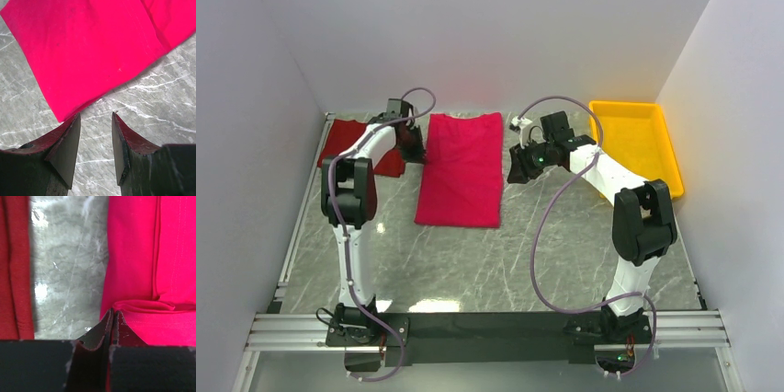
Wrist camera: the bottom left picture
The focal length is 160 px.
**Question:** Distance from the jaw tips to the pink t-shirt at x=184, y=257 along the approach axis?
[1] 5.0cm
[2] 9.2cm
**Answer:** [1]

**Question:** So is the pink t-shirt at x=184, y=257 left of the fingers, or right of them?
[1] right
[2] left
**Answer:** [1]

